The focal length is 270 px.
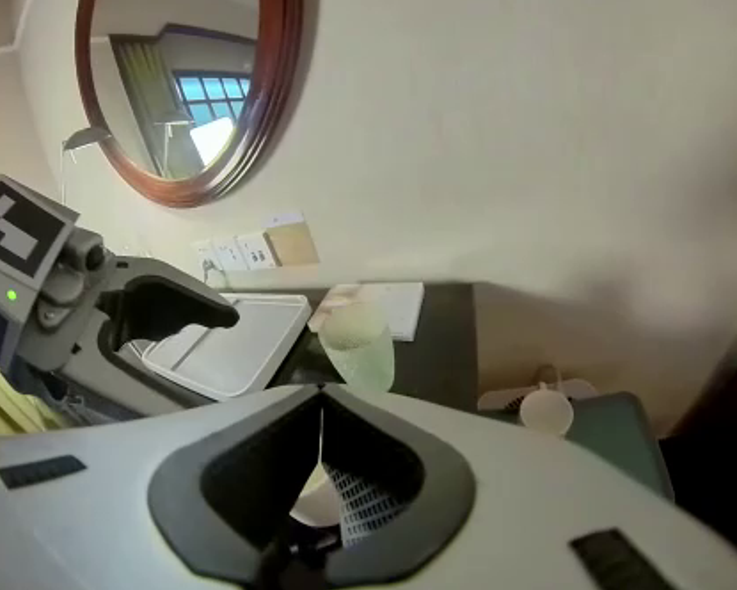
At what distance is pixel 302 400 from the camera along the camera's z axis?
9.8cm

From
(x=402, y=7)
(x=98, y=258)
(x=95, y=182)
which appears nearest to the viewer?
(x=98, y=258)

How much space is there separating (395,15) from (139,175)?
2.344 ft

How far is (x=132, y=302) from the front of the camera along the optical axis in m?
0.15

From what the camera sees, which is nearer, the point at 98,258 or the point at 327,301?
the point at 98,258

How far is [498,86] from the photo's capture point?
10.74 inches

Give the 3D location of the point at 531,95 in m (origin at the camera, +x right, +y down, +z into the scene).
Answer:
(0.225, -0.244, 0.268)

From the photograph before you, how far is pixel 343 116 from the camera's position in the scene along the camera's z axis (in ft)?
1.13

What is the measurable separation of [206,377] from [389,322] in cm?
30.9

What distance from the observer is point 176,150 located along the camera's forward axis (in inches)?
17.30

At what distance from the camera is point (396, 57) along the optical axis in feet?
0.91

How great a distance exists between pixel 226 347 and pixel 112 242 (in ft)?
3.06

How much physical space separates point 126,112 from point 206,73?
1.111ft

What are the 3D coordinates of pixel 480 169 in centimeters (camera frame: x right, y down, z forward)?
(16.5, -17.2, 34.8)

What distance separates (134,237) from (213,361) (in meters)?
0.70

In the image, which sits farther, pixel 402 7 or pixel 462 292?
pixel 462 292

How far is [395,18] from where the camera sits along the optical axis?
242 mm

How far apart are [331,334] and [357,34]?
0.41 meters

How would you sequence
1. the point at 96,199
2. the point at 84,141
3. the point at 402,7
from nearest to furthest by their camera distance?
the point at 402,7, the point at 84,141, the point at 96,199

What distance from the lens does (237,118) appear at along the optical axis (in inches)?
14.38

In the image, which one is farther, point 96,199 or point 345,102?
point 96,199

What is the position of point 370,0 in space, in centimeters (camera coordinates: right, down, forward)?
(2.2, -38.6, 23.0)

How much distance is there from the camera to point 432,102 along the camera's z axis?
1.006 feet
